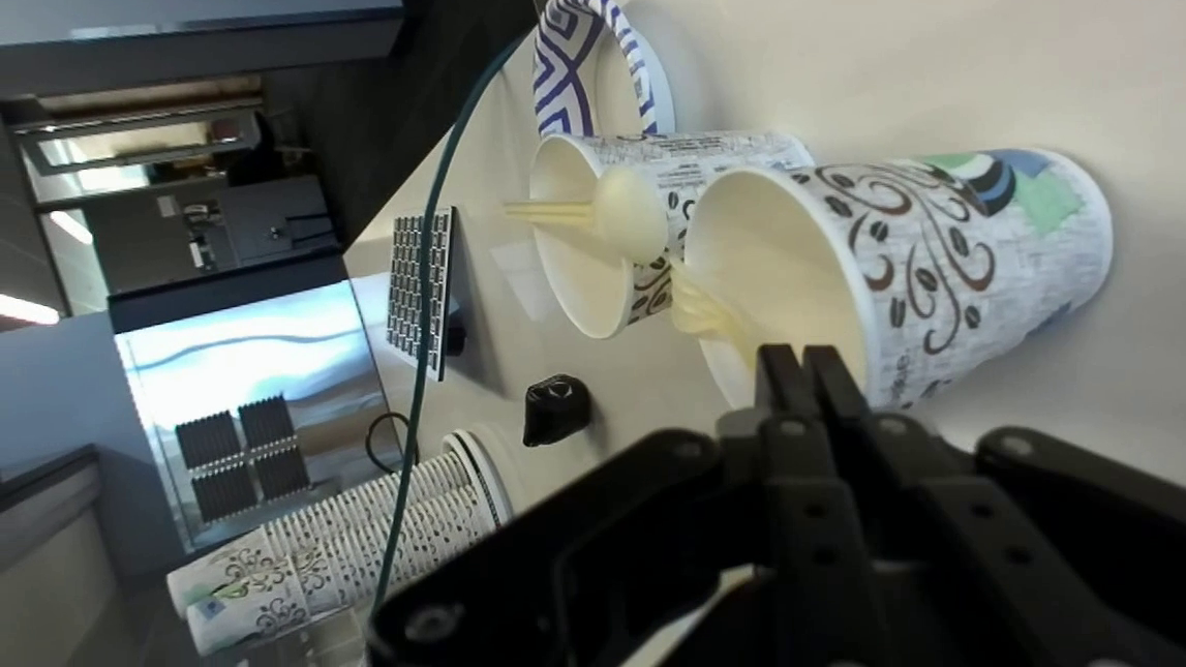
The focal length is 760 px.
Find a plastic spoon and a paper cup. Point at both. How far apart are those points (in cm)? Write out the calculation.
Plastic spoon: pixel (622, 215), depth ≈ 27.3 cm
Paper cup: pixel (907, 262), depth ≈ 17.9 cm
Difference in the image plane ≈ 7.6 cm
Depth difference = 27.3 − 17.9 = 9.4 cm
Distance = √(difference in the image plane² + depth difference²) = √(7.6² + 9.4²) = 12.1 cm
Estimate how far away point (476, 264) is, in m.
0.884
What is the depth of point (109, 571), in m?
1.816
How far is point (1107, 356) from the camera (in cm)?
26.0
